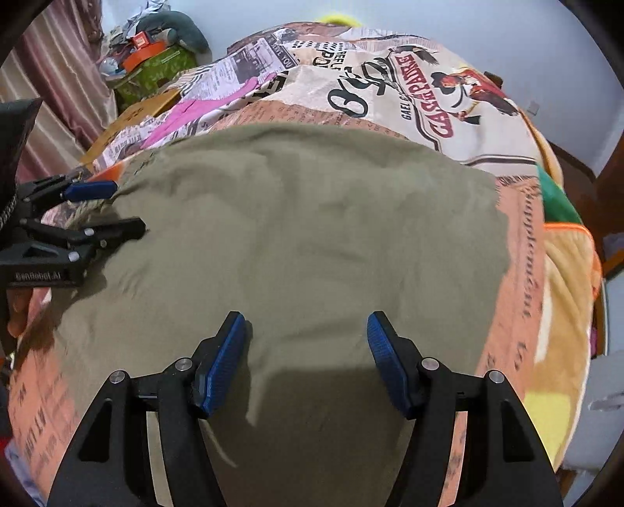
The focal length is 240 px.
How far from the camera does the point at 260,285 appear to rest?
0.426ft

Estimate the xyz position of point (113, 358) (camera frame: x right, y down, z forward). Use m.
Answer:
(-0.123, 0.064, 0.107)

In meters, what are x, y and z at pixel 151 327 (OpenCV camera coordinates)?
(-0.092, 0.041, 0.119)

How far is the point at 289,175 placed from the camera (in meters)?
0.171

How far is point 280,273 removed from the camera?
13.3 cm

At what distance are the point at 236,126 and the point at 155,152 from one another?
0.317ft

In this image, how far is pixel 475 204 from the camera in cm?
15.3

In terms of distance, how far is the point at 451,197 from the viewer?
15.7 centimetres

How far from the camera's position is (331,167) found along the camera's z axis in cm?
17.0

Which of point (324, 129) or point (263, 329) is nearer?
point (263, 329)

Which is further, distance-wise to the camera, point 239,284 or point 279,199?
point 279,199

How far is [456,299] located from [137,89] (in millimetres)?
1799

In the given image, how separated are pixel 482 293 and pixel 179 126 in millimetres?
485

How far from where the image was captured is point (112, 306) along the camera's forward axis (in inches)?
4.91

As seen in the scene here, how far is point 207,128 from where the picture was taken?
27.5 centimetres

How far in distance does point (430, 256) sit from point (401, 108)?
0.214 m

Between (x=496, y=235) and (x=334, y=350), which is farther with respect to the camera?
(x=496, y=235)
